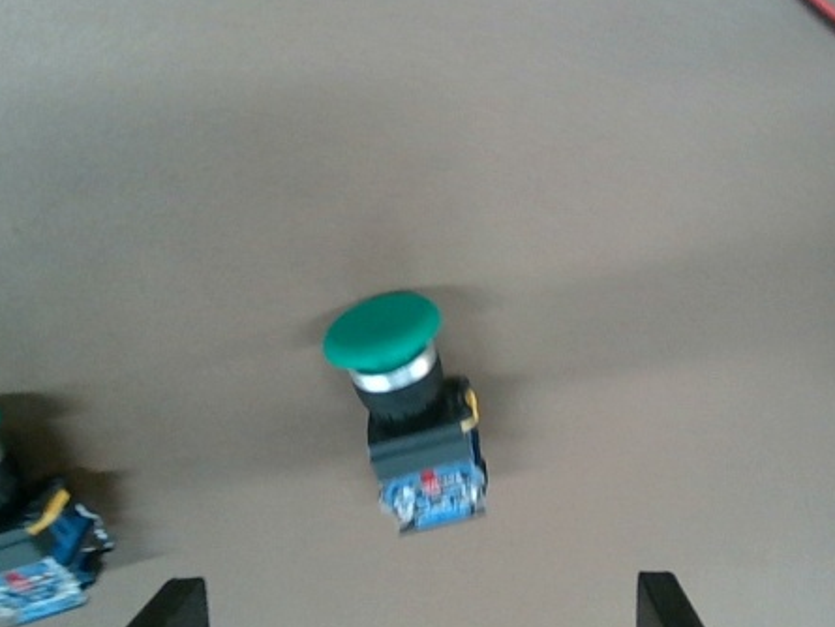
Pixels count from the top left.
depth of the green-capped button at [385, 331]
(Unit: cm) Format: JSON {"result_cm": 22.7}
The green-capped button at [385, 331]: left or right of the hand? Format: JSON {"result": "left"}
In the eye-in-hand camera, how far vertically is the green-capped button at [385, 331] from the gripper's approach line (cm)? Format: JSON Use signs: + is down. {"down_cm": -5.2}
